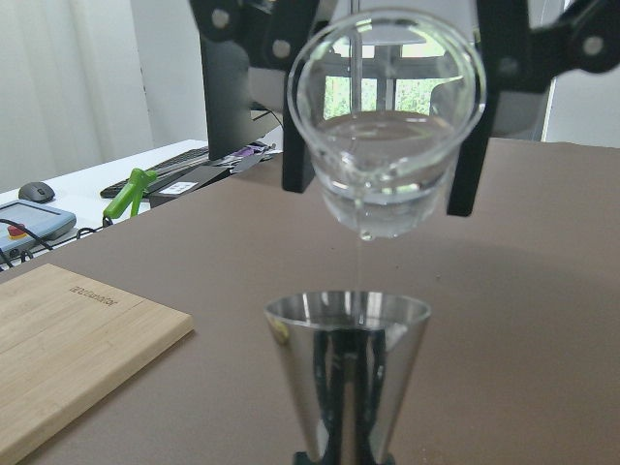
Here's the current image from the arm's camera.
The depth of the jigger at (348, 368) is 109 millimetres.
Going straight from the spot at (34, 355) to the jigger at (348, 368) covers 385 millimetres.
The segment joining the spot at (386, 165) and the spot at (370, 149) has a length of 5 millimetres.
The camera sees the spot at (386, 165) at a depth of 109 millimetres.
The 3D distance between the spot at (524, 398) and the spot at (169, 273) comes to 409 millimetres.
The camera is separated from the spot at (524, 398) by 355 millimetres.
In camera coordinates, the spot at (375, 65) has a depth of 106 millimetres.
